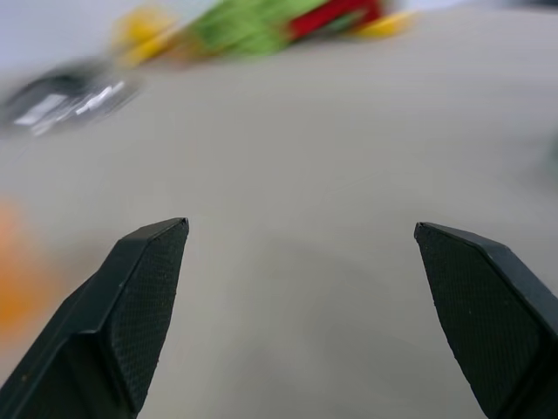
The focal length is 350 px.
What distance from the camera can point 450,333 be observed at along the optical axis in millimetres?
83

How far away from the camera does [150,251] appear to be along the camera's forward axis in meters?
0.07

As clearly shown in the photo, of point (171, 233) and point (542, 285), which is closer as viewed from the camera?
point (542, 285)

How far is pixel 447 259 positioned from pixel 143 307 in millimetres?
72

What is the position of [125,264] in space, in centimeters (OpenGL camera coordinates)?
(-3.1, -1.1, -6.8)

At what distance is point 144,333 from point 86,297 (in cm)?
1.4

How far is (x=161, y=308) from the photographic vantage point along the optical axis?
7.9 centimetres

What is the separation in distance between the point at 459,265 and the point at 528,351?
0.02 m

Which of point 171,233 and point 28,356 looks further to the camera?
point 171,233

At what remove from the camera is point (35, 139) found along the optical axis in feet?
1.17

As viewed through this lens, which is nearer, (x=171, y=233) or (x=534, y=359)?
(x=534, y=359)

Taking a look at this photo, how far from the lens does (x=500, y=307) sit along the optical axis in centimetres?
6.6

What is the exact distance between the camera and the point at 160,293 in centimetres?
7.8

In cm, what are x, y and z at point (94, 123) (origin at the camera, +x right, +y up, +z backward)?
(-20.7, 9.8, -38.2)

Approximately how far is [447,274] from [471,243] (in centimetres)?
1.2

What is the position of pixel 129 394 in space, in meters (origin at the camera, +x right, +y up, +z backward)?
(-0.028, -0.034, -0.064)

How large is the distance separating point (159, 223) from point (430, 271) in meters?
0.08

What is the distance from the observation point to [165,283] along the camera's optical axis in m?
0.08

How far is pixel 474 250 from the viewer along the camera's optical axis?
7.5 centimetres

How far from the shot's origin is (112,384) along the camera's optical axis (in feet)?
0.20
